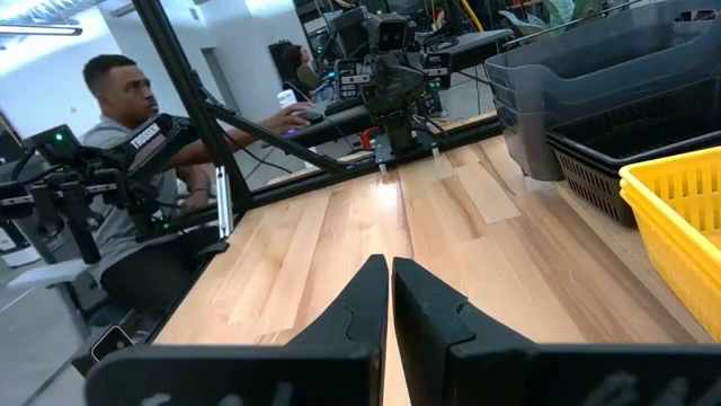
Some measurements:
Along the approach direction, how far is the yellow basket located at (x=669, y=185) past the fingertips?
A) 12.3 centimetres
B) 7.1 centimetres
A)
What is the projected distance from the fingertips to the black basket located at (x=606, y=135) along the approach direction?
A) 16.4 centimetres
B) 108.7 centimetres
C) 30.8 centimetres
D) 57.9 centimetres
C)
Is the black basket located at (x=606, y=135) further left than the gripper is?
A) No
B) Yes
A)
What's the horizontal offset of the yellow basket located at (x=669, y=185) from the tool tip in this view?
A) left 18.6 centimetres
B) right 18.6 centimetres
B)
